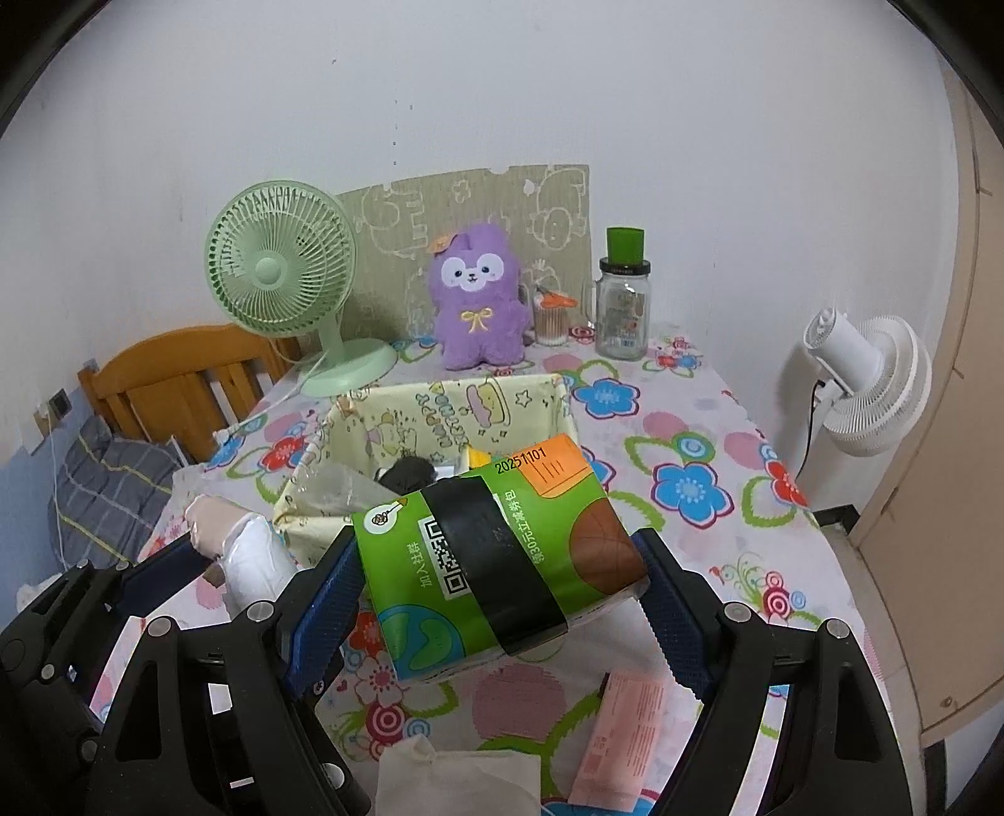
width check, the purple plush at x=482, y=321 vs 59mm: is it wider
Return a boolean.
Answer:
True
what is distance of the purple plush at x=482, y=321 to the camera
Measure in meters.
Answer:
0.518
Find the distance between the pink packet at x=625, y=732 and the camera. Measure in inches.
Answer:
6.4
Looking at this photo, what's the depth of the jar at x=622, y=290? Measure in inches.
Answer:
18.8
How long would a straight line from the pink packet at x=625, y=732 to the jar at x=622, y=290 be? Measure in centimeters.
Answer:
48.8
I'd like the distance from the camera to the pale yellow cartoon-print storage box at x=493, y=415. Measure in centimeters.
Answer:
33.1
